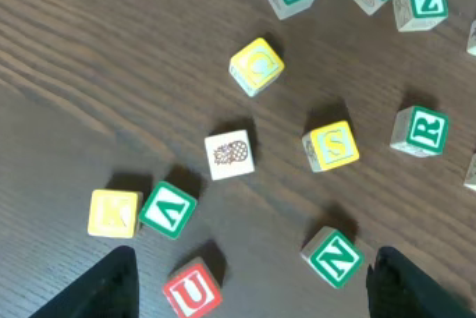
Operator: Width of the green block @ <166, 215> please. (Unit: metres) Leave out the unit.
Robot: 0.029
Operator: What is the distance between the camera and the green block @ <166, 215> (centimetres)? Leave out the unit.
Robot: 30.8
